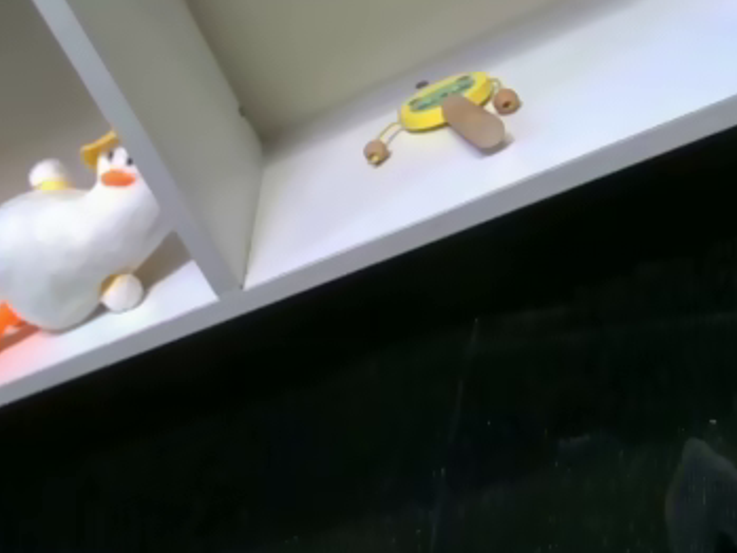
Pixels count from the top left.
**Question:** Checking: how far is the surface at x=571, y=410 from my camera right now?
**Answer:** 309 millimeters

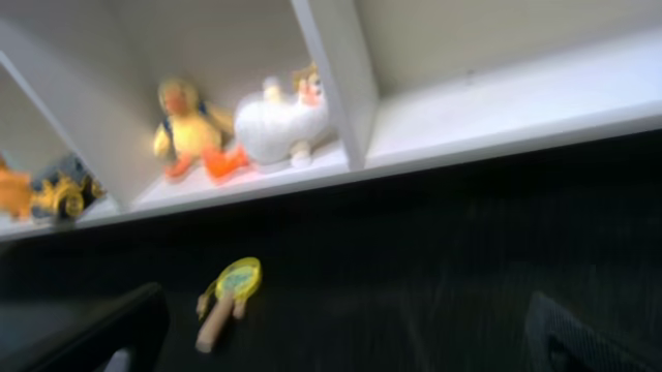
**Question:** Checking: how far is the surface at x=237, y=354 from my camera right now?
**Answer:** 290 millimeters

